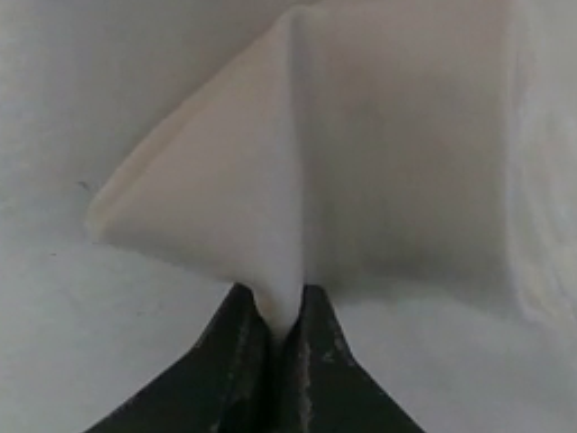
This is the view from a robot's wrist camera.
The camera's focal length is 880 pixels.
does the camera sit more than 6cm from pixel x=445, y=59

Yes

Compare the depth of pixel x=205, y=191 and pixel x=569, y=308. Which is farther?

Farther: pixel x=569, y=308

If you measured straight from pixel x=445, y=59 to pixel x=239, y=290 with a ruler, what would you get?

Around 4.9cm, point to point.

Depth of pixel x=488, y=238 from the viewer?

Close to 16.1cm.

